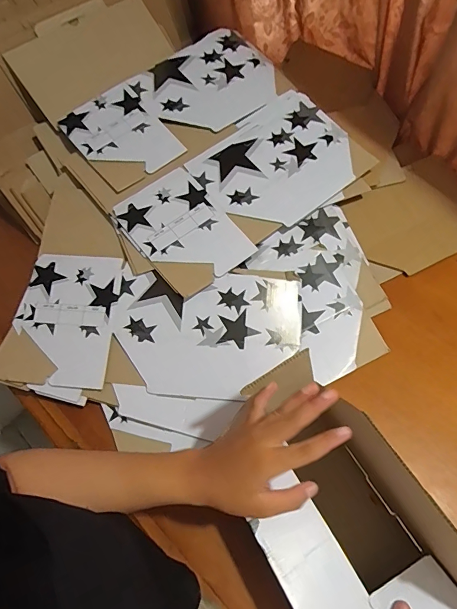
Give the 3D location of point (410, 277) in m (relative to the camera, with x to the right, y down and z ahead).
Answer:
(0.304, -0.045, 0.668)

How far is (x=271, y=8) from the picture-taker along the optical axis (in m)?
0.809

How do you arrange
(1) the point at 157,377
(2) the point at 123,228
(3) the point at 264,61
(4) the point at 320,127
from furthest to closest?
1. (3) the point at 264,61
2. (4) the point at 320,127
3. (2) the point at 123,228
4. (1) the point at 157,377

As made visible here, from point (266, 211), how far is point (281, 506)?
0.451 m

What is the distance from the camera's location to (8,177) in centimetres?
72.4

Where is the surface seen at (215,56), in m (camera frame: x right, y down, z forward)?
(-0.026, -0.483, 0.796)

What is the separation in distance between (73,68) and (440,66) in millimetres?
698

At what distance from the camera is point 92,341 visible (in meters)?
0.598

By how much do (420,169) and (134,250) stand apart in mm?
556

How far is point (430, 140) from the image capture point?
75.9 centimetres

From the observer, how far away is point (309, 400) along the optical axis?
0.352 meters

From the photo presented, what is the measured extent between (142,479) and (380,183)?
630mm

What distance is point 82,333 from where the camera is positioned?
60.1 centimetres

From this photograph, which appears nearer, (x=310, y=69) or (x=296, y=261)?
(x=296, y=261)

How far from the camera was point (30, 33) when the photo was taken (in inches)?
28.07

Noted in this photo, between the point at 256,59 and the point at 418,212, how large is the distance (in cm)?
43.4

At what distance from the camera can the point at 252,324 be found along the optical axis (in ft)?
1.940

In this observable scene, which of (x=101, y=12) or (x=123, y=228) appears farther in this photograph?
(x=101, y=12)

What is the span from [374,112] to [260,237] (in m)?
0.398

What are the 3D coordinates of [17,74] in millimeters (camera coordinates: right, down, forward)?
(-403, -439, 777)

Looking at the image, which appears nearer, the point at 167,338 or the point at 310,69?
the point at 167,338

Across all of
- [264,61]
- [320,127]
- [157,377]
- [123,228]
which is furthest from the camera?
[264,61]

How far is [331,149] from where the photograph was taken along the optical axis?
0.711 metres
